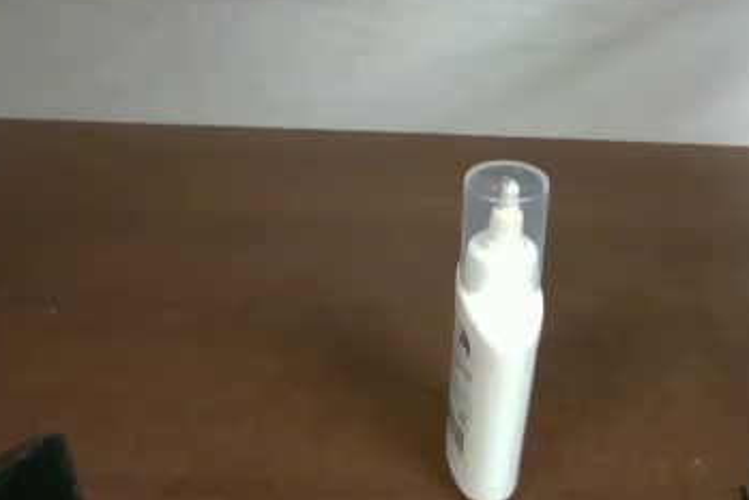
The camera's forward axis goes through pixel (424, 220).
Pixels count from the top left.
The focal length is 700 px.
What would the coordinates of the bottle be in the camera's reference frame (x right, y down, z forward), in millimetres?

[26, 27, 245]

